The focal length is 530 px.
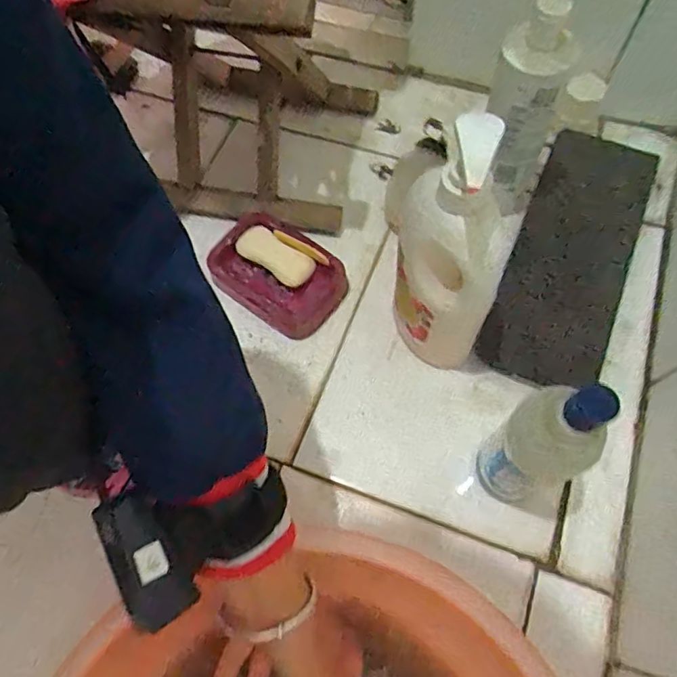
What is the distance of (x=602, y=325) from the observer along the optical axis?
1.718ft

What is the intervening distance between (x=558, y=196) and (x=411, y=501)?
0.380m

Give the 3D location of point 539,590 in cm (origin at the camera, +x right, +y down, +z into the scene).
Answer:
(17.3, 21.7, 45.3)

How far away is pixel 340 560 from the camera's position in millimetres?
425

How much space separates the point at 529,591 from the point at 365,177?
48.3 centimetres

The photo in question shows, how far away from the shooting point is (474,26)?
0.826 meters

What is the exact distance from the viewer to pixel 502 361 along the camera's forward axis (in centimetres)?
52.9

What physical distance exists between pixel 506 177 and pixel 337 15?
0.417m

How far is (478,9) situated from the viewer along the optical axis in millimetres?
785

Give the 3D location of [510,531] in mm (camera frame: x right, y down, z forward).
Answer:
(156, 175, 476)

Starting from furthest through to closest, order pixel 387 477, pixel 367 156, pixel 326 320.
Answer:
pixel 367 156 → pixel 326 320 → pixel 387 477

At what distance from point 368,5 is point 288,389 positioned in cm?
61.3

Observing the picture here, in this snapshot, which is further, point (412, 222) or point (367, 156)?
point (367, 156)

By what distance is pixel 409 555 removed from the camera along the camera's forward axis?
36.7 cm

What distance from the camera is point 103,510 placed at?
0.921 feet

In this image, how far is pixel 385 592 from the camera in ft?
1.382

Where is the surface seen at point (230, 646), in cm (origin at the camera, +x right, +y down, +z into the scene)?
(-7.7, 22.0, 37.6)

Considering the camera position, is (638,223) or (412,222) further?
(638,223)

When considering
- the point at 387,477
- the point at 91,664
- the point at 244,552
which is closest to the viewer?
the point at 244,552

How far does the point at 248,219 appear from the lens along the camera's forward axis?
60.2 centimetres

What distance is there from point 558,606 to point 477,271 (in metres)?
0.292

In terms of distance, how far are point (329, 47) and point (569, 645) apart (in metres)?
0.770

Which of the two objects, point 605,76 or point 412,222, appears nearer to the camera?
point 412,222
